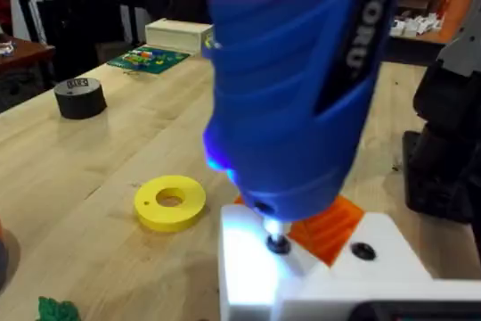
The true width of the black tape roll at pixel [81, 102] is 8 centimetres.
